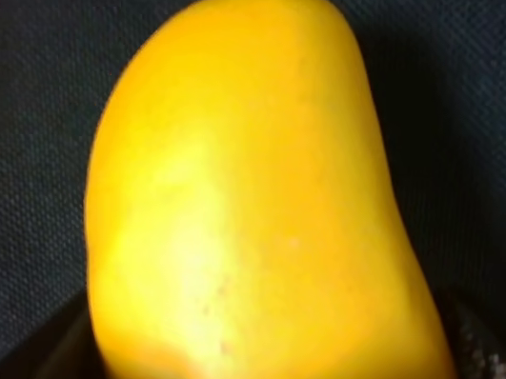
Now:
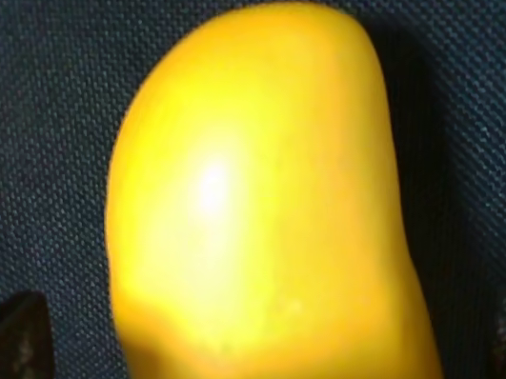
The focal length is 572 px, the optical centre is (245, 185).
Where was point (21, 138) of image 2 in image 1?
[42, 144]
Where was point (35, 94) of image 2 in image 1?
[57, 107]
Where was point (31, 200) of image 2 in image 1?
[48, 199]
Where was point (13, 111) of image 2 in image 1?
[37, 121]
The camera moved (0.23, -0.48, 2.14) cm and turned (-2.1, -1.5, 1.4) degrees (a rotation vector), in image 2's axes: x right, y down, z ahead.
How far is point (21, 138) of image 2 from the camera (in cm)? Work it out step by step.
In image 1: (42, 144)
Lens distortion: small
Without the rotation = (42, 144) rotated by (2.1, 1.5, -1.4) degrees = (57, 128)
Parallax in x = 57 - 21 = 36 px
Pixels from centre = 57 - 245 = -188 px
Depth = (focal length * move right - pixels from centre * move ahead) / parallax = (572 * 0.23 - (-188) * 2.14) / 36 = (131.56 - (-402.32)) / 36 = 533.88 / 36 = 14.8 cm
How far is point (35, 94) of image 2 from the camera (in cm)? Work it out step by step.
In image 1: (57, 107)
Lens distortion: small
Without the rotation = (57, 107) rotated by (2.1, 1.5, -1.4) degrees = (70, 91)
Parallax in x = 70 - 35 = 35 px
Pixels from centre = 70 - 245 = -175 px
Depth = (focal length * move right - pixels from centre * move ahead) / parallax = (572 * 0.23 - (-175) * 2.14) / 35 = (131.56 - (-374.5)) / 35 = 506.06 / 35 = 14.5 cm
